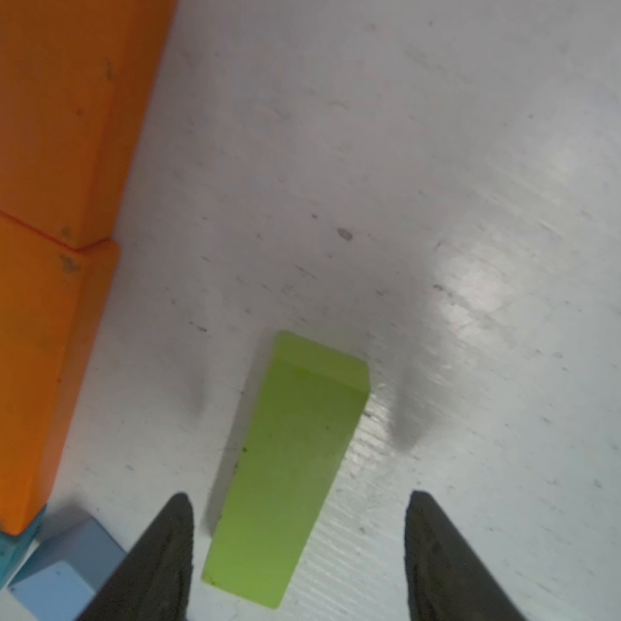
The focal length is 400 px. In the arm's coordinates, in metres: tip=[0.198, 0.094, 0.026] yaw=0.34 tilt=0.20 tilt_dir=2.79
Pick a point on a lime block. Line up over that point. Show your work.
Lime block: pixel (289, 476)
Going straight down, the gripper lands at: (287, 493)
Error right in the picture ≈ 0.000 m
Error up in the picture ≈ 0.005 m
Picture right, in the arm's axes = (cos(yaw), sin(yaw)) = (cos(0.34), sin(0.34)) = (0.943, 0.333)
Picture up, in the arm's axes = (-sin(yaw), cos(yaw)) = (-0.333, 0.943)
Move = error right × picture right + error up × picture up = 0.000 × (0.943, 0.333) + 0.005 × (-0.333, 0.943) = (-0.002, 0.005) m
Goal = tip + move = (0.198, 0.094) + (-0.002, 0.005) = (0.196, 0.099) m
Distance to move = √((-0.002)² + 0.005²) = 0.005 m
Already lined up (within 0.02 m)? 0.005 < 0.02, so yes
